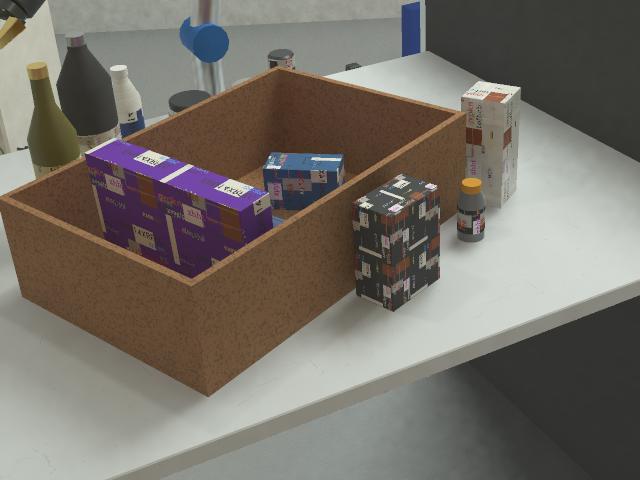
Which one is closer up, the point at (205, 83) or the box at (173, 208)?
The box at (173, 208)

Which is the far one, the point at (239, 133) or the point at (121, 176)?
The point at (239, 133)

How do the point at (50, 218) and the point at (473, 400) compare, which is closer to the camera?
The point at (50, 218)

